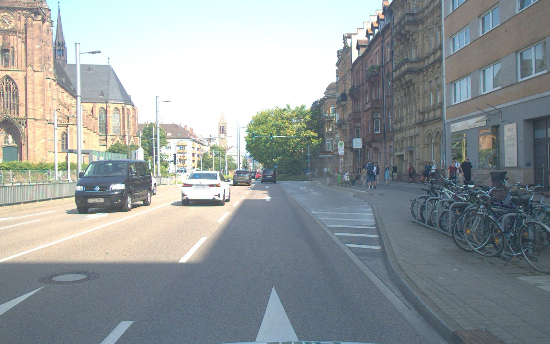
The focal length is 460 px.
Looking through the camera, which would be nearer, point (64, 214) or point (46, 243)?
point (46, 243)

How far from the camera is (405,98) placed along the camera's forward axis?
42927 mm

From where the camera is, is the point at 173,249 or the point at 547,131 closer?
the point at 173,249

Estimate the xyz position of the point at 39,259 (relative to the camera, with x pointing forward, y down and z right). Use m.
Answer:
(7.70, 1.43, -4.00)

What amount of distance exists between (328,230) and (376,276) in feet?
16.4

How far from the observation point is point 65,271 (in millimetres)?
6881

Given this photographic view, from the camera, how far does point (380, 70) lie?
169 ft

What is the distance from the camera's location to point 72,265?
287 inches

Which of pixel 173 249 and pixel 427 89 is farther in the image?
pixel 427 89

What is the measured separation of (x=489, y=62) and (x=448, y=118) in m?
6.76

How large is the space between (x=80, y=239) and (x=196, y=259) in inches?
138

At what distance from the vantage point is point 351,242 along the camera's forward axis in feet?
32.1

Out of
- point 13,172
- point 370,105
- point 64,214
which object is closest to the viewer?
point 64,214

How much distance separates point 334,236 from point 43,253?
19.5 ft

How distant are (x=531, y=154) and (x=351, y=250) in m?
19.3

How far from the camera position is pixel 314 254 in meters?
8.37

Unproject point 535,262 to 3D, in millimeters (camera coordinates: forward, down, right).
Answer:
(6325, 1214, 3496)

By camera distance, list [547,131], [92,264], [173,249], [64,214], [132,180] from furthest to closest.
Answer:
1. [547,131]
2. [132,180]
3. [64,214]
4. [173,249]
5. [92,264]

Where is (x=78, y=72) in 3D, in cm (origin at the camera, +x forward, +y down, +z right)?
(2784, -557, -1209)

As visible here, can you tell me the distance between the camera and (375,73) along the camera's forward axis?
52008 mm

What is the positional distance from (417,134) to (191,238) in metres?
32.5

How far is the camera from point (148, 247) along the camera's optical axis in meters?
8.88

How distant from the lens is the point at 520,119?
79.8ft
